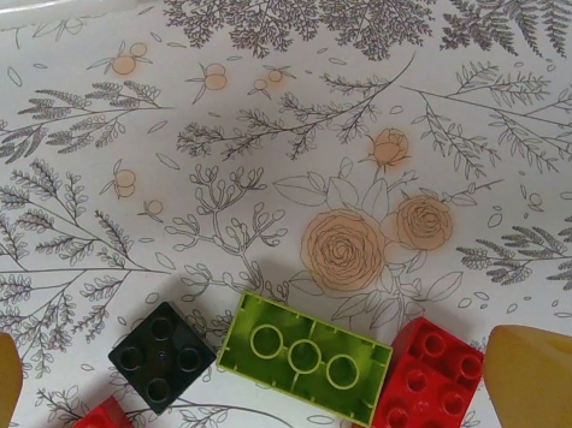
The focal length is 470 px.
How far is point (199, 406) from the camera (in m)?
0.20
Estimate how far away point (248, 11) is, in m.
0.25
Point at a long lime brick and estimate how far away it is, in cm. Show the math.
Location: (325, 366)
Opposite edges: (230, 329), (381, 388)
Size in pixels = sqrt((381 - 230)**2 + (388 - 329)**2) = 162 px
Real size ~ 6.3 cm
Distance = focal length * real size / size in pixels = 470 * 6.3 / 162 = 18.3 cm
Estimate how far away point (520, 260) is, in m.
0.22
